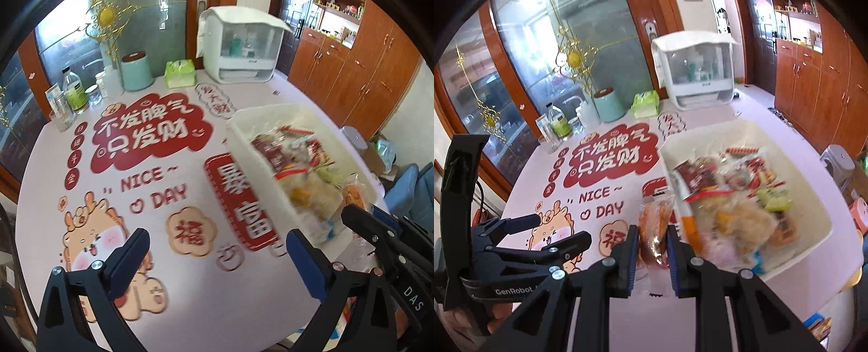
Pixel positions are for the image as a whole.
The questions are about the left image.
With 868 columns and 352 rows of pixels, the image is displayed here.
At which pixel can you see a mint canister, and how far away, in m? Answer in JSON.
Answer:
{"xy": [136, 72], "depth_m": 0.409}

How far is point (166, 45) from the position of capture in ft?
1.502

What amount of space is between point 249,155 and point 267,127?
0.515ft

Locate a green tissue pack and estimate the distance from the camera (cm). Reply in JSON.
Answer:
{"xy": [180, 73], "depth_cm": 44.0}

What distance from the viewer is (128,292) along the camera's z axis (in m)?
0.204

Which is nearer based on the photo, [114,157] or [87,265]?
[87,265]

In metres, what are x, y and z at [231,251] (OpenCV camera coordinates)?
(0.025, 0.111, 0.257)

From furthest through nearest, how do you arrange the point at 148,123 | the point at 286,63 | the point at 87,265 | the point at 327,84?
the point at 286,63, the point at 327,84, the point at 148,123, the point at 87,265

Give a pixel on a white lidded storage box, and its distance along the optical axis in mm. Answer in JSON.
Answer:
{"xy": [242, 46], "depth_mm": 398}

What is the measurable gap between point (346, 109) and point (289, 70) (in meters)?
1.462

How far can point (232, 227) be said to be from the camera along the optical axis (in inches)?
10.89

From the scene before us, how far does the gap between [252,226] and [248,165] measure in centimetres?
10.7

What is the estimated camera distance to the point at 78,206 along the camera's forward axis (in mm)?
264

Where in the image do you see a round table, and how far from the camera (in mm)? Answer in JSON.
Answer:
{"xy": [190, 311], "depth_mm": 201}

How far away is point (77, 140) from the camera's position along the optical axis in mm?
350

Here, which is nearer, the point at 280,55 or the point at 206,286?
the point at 206,286

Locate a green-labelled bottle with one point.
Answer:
[74,90]

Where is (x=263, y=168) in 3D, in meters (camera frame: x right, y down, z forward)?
(0.070, -0.022, 0.239)

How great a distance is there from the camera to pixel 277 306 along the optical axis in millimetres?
210

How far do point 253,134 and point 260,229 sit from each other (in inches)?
8.57

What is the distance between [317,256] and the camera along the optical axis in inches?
2.78

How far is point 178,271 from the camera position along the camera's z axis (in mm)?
234
